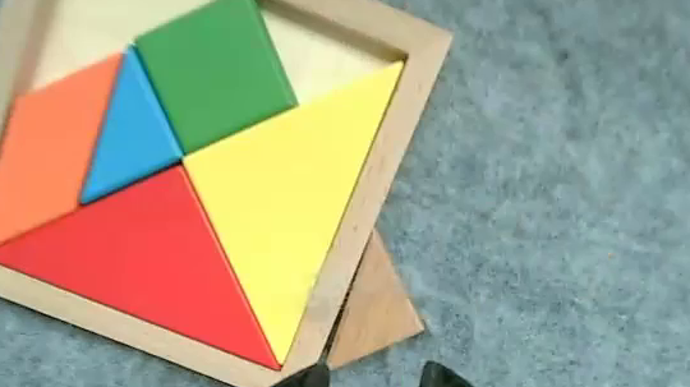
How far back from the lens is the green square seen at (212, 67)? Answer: 162mm.
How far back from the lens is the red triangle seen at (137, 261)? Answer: 173mm.
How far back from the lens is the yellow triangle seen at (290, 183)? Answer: 167mm.
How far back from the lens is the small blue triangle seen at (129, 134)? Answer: 166mm.
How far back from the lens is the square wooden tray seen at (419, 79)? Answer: 162mm.
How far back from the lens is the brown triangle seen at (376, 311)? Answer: 173mm.
